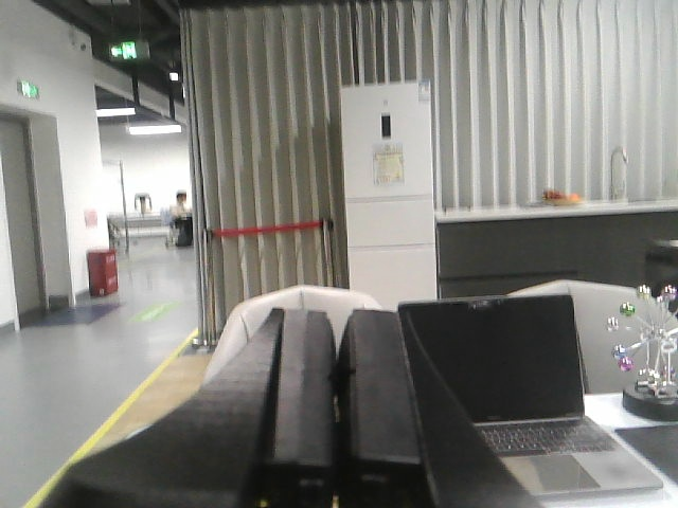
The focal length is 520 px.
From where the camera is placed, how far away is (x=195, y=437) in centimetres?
7.2

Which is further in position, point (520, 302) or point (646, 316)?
point (646, 316)

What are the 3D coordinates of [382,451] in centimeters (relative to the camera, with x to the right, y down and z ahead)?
(0.6, 3.1, 7.2)

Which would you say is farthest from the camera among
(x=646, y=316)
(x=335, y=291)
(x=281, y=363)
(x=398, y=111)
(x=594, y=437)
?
(x=398, y=111)

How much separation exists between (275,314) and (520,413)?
878mm

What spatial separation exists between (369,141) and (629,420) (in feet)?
8.712

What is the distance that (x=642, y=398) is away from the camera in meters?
0.883

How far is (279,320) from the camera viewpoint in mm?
109

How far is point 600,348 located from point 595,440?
0.402 m

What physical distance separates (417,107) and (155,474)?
3.398 meters

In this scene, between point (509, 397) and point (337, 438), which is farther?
point (509, 397)

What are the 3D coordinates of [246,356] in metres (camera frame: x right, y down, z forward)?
(-0.017, 0.023, 0.094)

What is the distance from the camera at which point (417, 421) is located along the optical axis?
0.079 metres

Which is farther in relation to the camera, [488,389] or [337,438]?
[488,389]

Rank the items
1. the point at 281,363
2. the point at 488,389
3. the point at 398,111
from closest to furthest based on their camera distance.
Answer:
the point at 281,363 → the point at 488,389 → the point at 398,111

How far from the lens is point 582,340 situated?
117.3cm

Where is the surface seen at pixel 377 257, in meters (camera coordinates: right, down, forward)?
(0.251, 0.182, 3.451)

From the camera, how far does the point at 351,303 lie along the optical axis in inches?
49.50

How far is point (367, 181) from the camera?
11.125 ft

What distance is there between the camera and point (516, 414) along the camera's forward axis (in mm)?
878

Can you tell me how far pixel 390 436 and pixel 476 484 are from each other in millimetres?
13

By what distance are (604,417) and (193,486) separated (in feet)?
3.245

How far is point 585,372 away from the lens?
1150 millimetres
